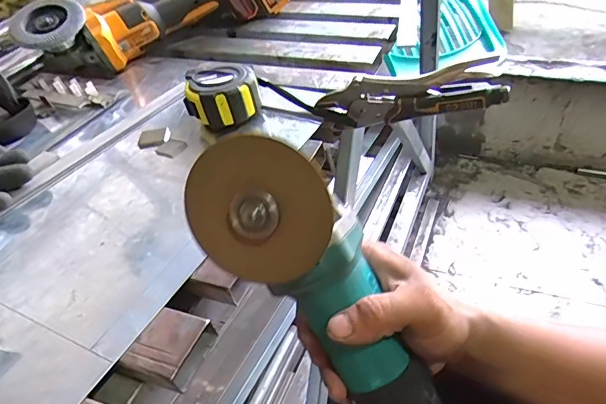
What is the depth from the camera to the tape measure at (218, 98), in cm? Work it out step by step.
Edges: (183, 99), (260, 99)
Actual size parallel to the image plane ≈ 9.0 cm
Size in the image = 260 − 183 = 77 px
Focal length ≈ 430 px
Distance from the camera = focal length × actual size ÷ size in the image = 430 × 9.0 ÷ 77 = 50.3 cm
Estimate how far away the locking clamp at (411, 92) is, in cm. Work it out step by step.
Edges: (314, 113), (505, 85)
Actual size parallel to the image plane ≈ 21.0 cm
Size in the image = √((505 − 314)² + (113 − 85)²) = 193 px
Distance from the camera = focal length × actual size ÷ size in the image = 430 × 21.0 ÷ 193 = 46.8 cm
